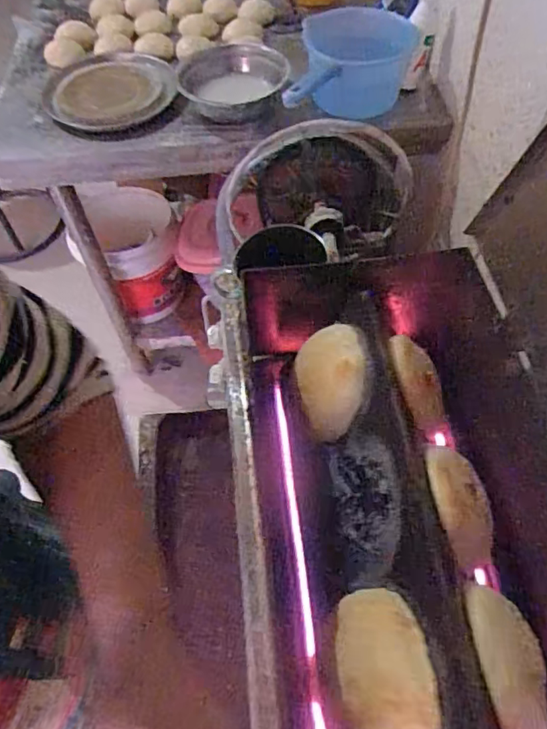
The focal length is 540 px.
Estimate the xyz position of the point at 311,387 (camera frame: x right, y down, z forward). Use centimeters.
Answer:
(4.4, 2.7, 62.1)

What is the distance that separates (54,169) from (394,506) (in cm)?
81.3

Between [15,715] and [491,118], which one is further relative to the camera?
[491,118]

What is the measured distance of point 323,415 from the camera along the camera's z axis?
2.003ft

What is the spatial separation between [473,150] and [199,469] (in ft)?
2.255

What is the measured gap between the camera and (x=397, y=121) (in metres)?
0.976

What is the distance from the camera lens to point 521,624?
0.490 m

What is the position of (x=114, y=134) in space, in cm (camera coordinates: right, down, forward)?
(-26.5, -38.2, 88.9)

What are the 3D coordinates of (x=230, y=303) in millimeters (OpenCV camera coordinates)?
(-68, -96, 845)

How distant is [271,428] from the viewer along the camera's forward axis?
0.734 meters

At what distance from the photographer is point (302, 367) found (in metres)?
0.628

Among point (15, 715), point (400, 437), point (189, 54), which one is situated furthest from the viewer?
point (189, 54)

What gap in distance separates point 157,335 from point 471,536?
1.085 meters

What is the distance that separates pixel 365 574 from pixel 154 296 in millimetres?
998

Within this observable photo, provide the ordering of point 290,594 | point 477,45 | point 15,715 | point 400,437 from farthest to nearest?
point 477,45 → point 290,594 → point 400,437 → point 15,715

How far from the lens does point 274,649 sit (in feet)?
1.953

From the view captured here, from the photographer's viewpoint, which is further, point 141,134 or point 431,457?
point 141,134

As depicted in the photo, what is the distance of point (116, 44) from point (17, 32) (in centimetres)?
22.9

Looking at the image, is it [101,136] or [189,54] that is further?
[189,54]

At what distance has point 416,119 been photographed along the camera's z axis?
3.198ft

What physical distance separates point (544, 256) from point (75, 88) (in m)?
0.842

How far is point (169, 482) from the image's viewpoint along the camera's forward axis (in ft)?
2.786

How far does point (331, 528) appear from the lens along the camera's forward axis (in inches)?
23.34
